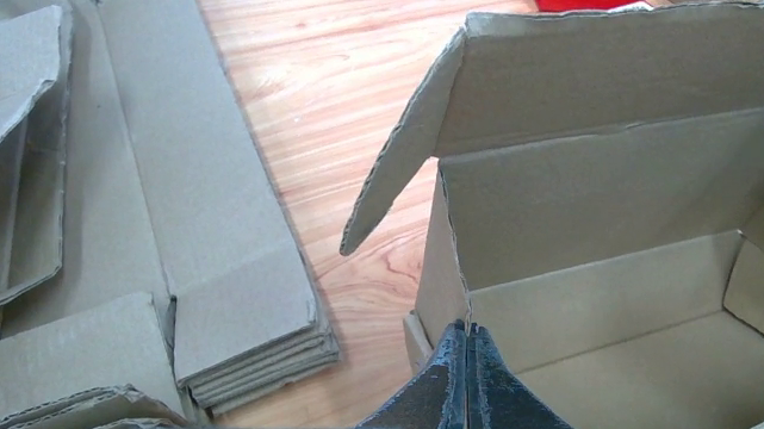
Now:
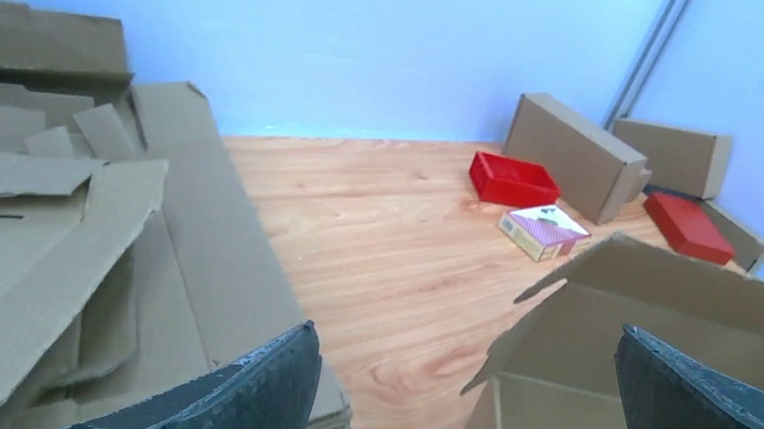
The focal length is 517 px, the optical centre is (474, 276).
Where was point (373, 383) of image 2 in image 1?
[385, 272]
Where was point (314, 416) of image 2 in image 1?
[270, 337]
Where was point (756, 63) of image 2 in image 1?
out of view
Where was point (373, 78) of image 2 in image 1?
out of view
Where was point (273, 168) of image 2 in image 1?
[268, 8]
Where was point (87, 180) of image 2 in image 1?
out of view
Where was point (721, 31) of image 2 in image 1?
out of view
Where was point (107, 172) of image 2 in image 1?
out of view
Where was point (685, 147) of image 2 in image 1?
out of view
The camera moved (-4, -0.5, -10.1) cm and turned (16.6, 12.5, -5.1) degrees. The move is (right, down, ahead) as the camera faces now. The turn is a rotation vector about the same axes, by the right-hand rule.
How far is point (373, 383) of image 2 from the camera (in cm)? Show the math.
In image 1: (385, 272)
Lens distortion: small
Corrected for the turn = (385, 272) rotated by (-16.6, -12.5, 5.1) degrees = (249, 417)
Disparity in x = 249 - 373 = -124 px
Pixels from centre = 249 - 474 = -225 px
Depth = (focal length * move right - pixels from centre * move ahead) / disparity = (517 * (-4) - (-225) * (-10.1)) / (-124) = (-2068 - 2272.5) / (-124) = -4340.5 / (-124) = 35.0 cm
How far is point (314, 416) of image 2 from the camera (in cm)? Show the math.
In image 1: (270, 337)
Lens distortion: small
Corrected for the turn = (270, 337) rotated by (-16.6, -12.5, 5.1) degrees = (86, 490)
Disparity in x = 86 - 314 = -228 px
Pixels from centre = 86 - 474 = -388 px
Depth = (focal length * move right - pixels from centre * move ahead) / disparity = (517 * (-4) - (-388) * (-10.1)) / (-228) = (-2068 - 3918.8) / (-228) = -5986.8 / (-228) = 26.3 cm
